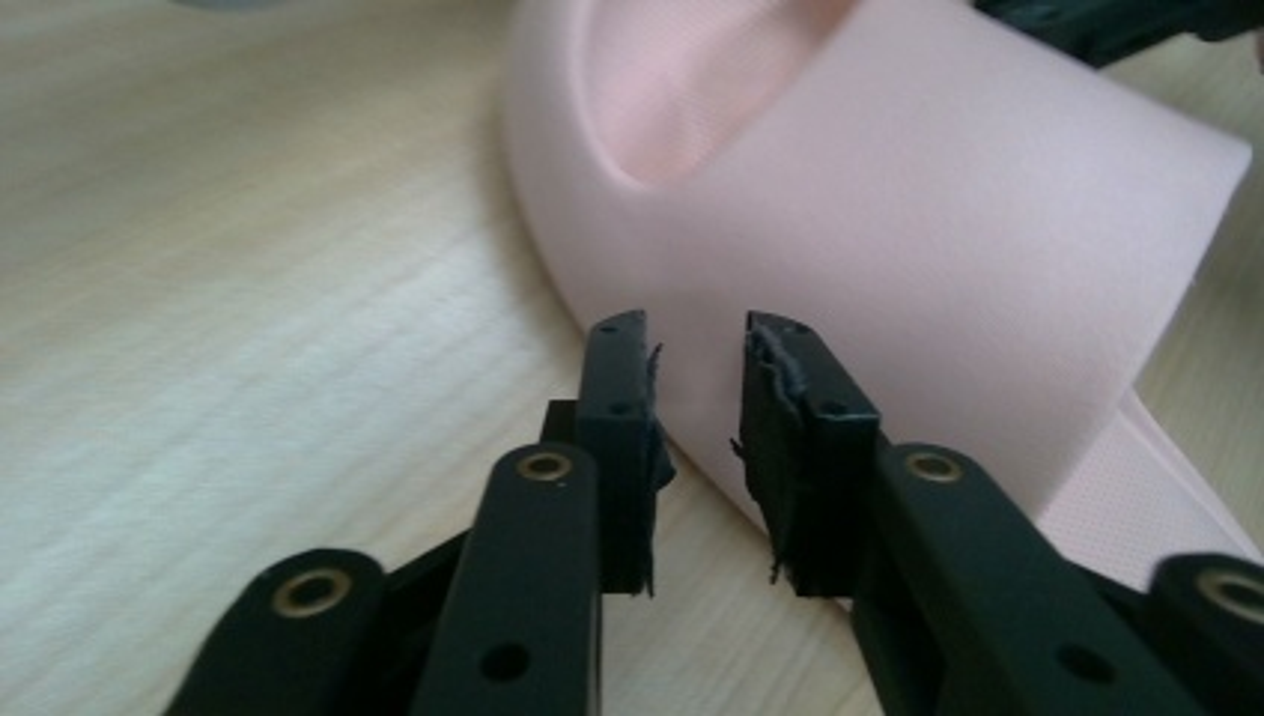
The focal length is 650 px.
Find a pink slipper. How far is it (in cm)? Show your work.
Position in the image: (845, 165)
Endpoints: (564, 292), (1182, 292)
Apparent span = 1182 - 564 = 618 px
Actual span ≈ 10.4 cm
Depth = focal length × actual span / apparent span = 650 × 10.4 / 618 = 10.9 cm
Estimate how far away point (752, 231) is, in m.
0.11
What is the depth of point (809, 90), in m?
0.12
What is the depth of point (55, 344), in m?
0.11
